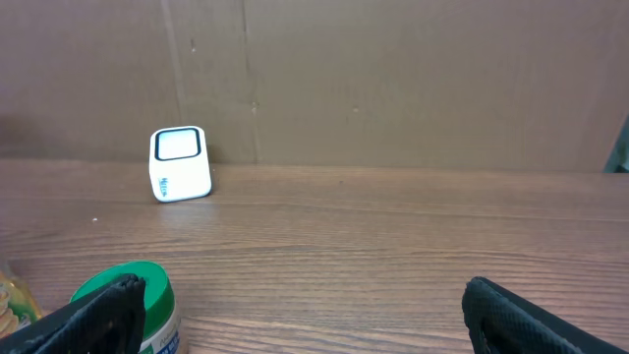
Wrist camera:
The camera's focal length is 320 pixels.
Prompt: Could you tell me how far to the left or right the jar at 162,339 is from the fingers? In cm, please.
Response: 10.9 centimetres to the left

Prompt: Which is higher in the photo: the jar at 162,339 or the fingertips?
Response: the fingertips

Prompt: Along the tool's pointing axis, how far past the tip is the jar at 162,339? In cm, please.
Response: 8.8 centimetres

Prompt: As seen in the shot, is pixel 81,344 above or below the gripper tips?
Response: below

